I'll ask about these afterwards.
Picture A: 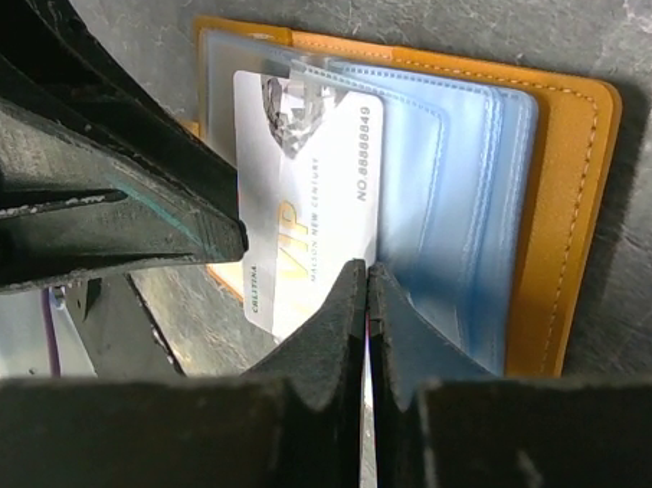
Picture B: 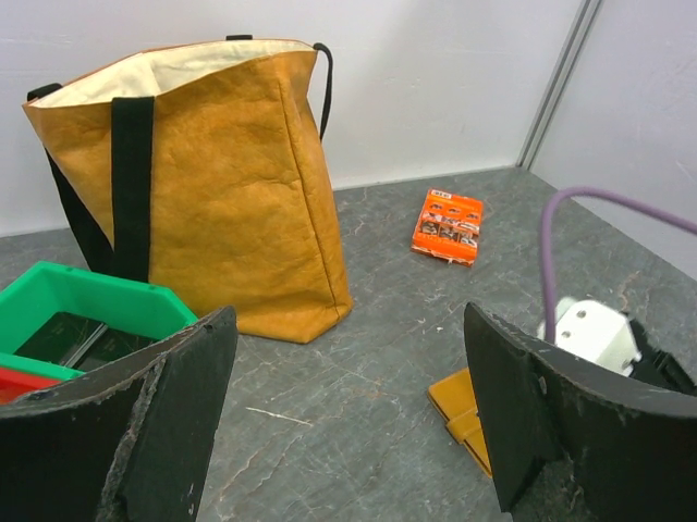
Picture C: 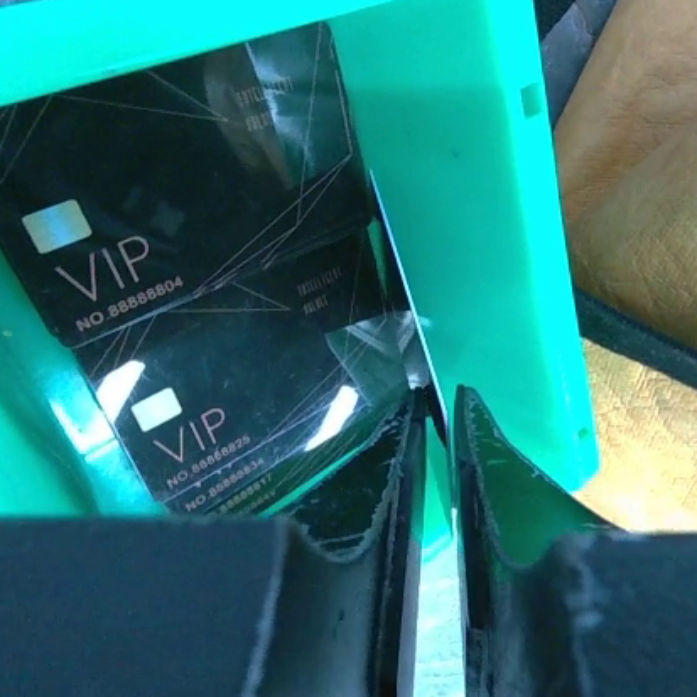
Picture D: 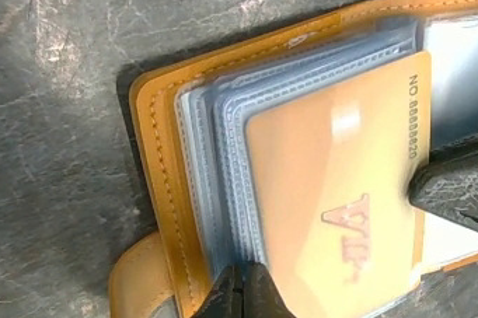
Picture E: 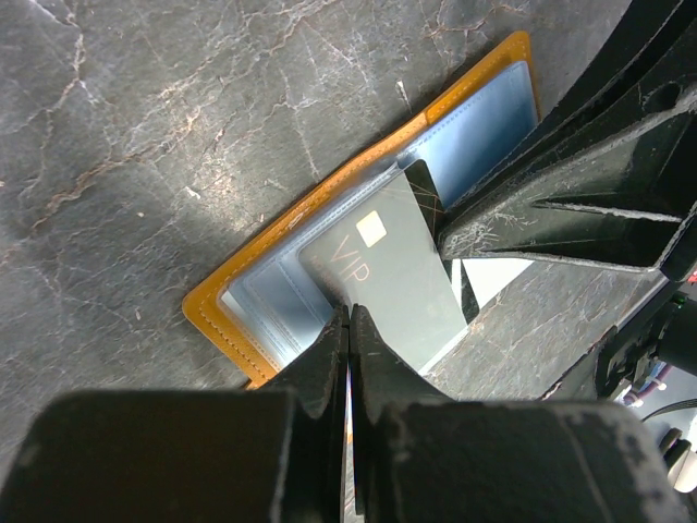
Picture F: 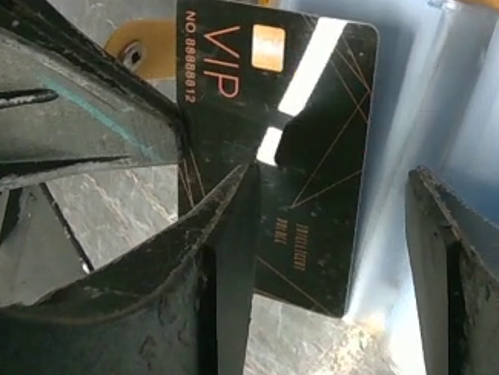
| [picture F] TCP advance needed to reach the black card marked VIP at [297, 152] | 0.009m |
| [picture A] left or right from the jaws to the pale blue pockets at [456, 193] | right |
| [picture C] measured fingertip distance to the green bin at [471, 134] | 0.061m |
